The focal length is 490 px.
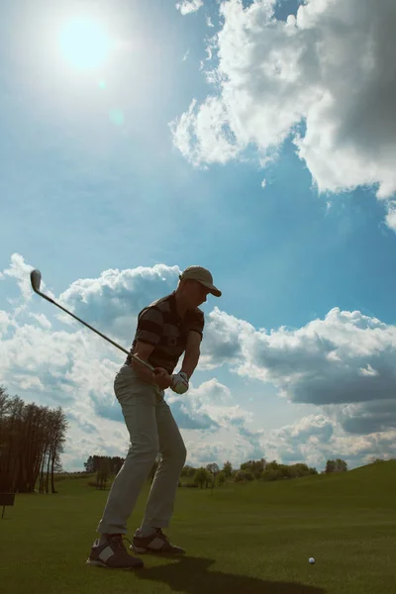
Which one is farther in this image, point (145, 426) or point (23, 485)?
point (23, 485)

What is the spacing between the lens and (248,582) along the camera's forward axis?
11.4 feet

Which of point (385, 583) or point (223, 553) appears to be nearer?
point (385, 583)

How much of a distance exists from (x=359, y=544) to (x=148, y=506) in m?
2.43

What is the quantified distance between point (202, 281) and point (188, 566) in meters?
2.59

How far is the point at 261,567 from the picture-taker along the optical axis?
395 centimetres

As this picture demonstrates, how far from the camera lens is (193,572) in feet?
12.5

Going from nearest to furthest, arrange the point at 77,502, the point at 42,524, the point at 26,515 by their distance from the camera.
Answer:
the point at 42,524, the point at 26,515, the point at 77,502

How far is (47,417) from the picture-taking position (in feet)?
227

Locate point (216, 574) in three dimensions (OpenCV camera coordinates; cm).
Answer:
(14, 209, 372)

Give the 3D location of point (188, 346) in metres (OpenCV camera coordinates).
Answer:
(-0.10, 0.53, 5.22)

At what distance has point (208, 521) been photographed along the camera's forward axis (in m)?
11.2

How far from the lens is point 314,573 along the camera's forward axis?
148 inches

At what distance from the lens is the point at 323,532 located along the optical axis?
7078 millimetres

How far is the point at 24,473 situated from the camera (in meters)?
71.4

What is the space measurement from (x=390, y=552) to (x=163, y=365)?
2858 millimetres

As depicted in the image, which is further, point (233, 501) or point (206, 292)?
point (233, 501)

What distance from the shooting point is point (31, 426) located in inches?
2714

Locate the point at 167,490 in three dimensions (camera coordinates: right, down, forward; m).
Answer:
(-0.32, 2.04, 5.21)

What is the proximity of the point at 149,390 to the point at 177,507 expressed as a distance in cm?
2311

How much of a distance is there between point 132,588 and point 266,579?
97 cm

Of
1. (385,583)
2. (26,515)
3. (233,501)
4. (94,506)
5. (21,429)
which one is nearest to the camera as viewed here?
(385,583)

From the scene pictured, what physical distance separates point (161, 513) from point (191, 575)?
1.47 metres
